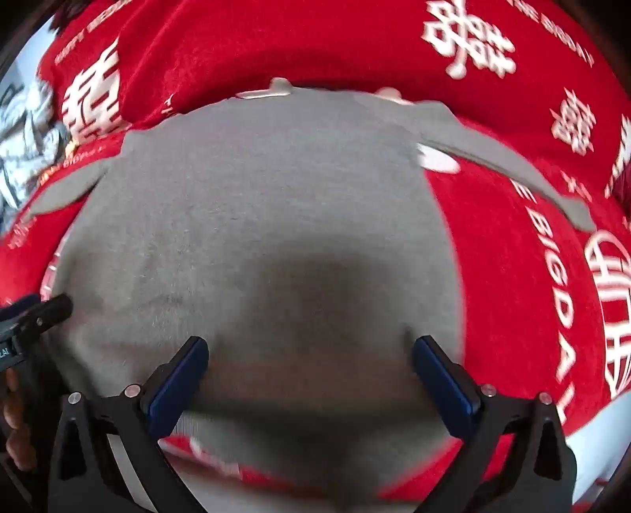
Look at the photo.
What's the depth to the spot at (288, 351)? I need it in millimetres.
About 118 millimetres
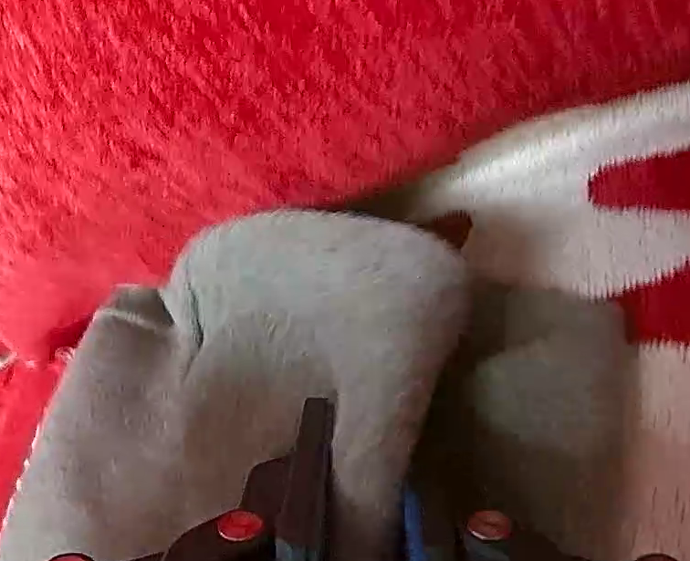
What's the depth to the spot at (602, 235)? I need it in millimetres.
About 135 millimetres
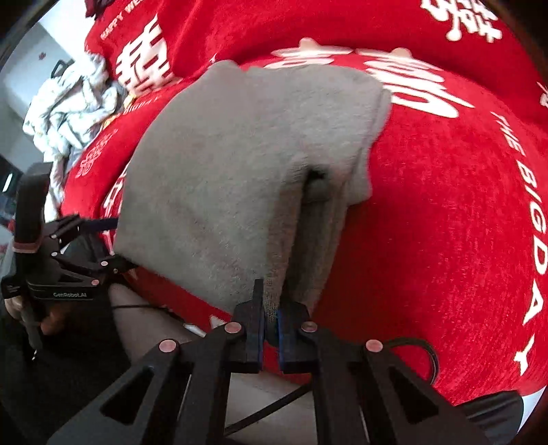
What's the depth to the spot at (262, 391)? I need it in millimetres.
About 148 millimetres
